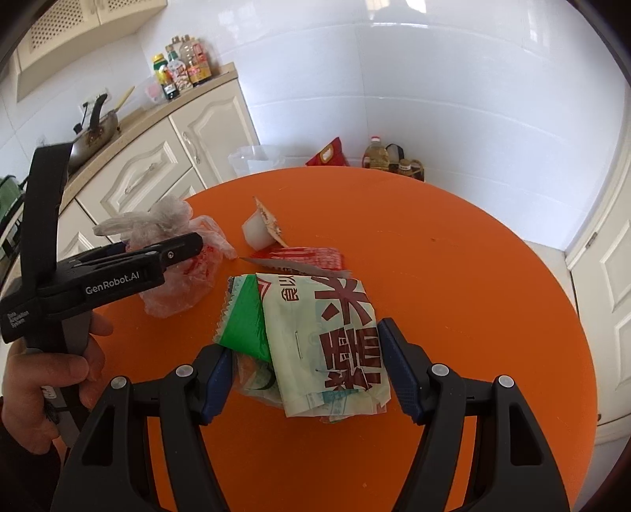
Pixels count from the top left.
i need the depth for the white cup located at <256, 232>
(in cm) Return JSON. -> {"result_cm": 18.0}
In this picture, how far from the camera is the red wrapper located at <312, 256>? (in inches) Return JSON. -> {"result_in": 6.4}
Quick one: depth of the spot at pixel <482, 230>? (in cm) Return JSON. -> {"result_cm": 16.2}
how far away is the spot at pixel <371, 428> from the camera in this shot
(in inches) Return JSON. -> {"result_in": 4.0}
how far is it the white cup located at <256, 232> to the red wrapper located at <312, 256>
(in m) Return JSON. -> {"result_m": 0.049}
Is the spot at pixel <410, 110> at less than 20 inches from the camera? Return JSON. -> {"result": false}
